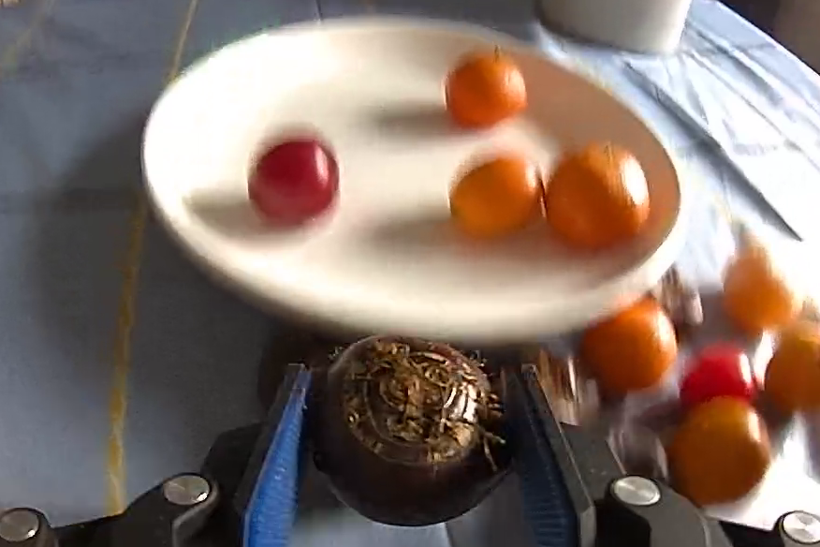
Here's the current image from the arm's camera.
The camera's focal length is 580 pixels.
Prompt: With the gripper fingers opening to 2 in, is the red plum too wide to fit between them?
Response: No

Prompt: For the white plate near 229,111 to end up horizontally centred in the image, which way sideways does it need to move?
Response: Right

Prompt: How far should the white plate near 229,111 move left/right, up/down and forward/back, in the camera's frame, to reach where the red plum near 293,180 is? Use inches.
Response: Right 2.0 in / down 1.8 in / back 2.6 in

